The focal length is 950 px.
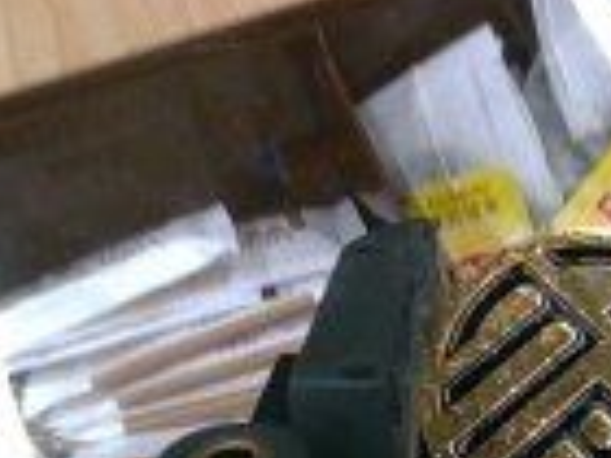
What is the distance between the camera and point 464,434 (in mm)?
85

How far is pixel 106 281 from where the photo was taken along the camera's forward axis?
19.7 cm

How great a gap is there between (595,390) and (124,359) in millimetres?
121

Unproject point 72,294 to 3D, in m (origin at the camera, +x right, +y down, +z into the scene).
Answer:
(-0.044, 0.013, 0.197)

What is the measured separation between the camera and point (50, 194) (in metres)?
0.22

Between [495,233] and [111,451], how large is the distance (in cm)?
8.3

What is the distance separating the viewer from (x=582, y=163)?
196mm

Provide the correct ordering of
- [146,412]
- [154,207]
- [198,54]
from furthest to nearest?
[154,207]
[198,54]
[146,412]

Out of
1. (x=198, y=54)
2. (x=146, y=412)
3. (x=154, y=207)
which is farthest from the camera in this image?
(x=154, y=207)

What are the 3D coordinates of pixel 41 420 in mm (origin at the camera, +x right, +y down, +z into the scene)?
(-46, 35, 185)

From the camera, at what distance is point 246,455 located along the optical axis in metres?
0.07

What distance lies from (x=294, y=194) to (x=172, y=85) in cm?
4.2

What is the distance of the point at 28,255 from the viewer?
0.704 feet

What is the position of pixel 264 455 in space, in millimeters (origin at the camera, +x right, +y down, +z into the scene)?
(-3, 16, 70)

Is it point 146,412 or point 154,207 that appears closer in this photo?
point 146,412

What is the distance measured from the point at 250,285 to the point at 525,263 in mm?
106

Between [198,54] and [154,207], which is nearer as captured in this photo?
[198,54]

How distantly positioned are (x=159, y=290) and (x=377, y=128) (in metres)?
0.06

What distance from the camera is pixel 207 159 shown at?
222 mm

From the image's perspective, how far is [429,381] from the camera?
88 millimetres

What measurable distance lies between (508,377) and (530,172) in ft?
0.37

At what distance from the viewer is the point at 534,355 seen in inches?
3.46
